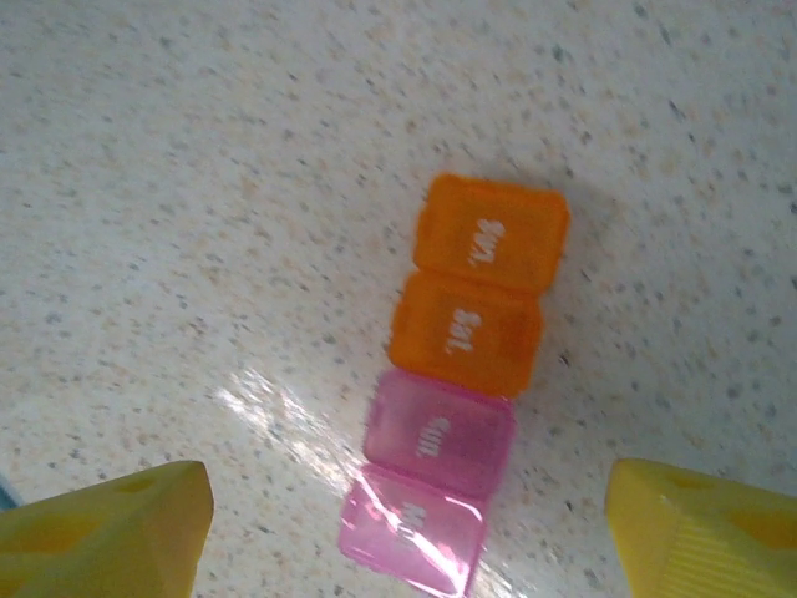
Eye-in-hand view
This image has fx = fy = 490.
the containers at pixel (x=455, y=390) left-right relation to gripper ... right
